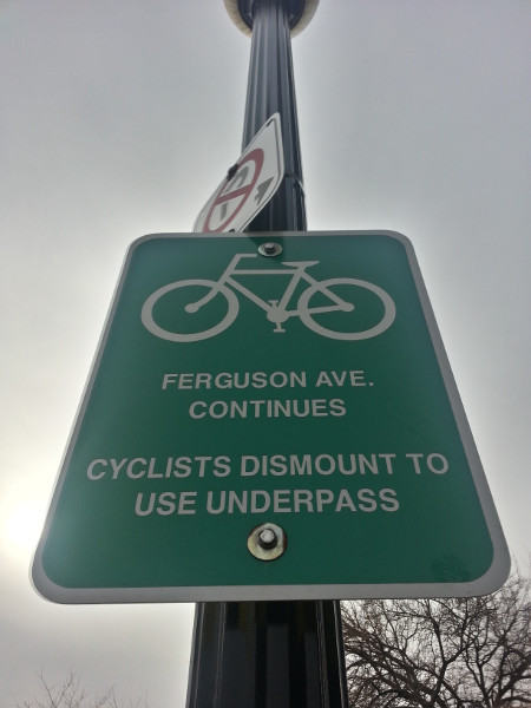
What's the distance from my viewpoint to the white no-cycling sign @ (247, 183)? 1516 millimetres
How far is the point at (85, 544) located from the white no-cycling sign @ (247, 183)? 878 millimetres
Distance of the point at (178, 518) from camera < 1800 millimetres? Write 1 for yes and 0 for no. 1
